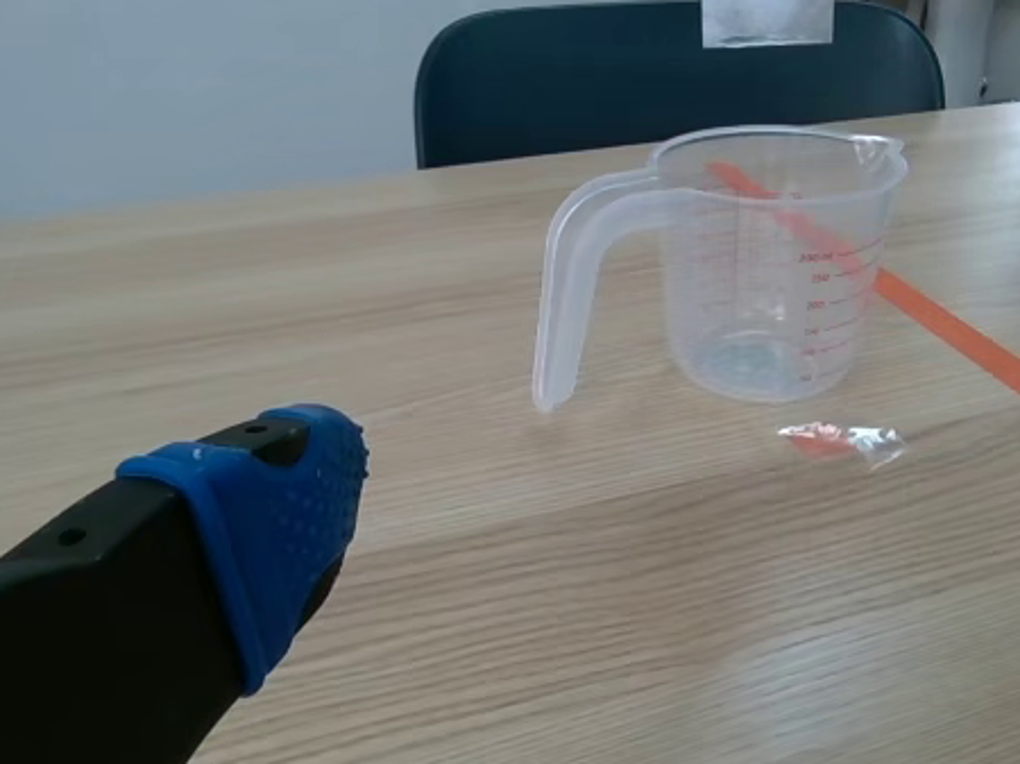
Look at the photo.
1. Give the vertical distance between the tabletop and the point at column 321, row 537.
It's 118 mm up.
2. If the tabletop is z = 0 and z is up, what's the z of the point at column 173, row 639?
Its height is 124 mm.
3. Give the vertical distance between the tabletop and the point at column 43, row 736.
It's 129 mm up.
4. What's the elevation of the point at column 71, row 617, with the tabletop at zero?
It's 135 mm up.
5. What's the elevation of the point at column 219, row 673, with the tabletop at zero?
It's 116 mm up.
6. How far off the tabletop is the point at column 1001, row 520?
Its height is 0 mm.
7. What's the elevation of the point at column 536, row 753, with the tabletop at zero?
It's 0 mm up.
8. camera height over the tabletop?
The camera is at 183 mm.
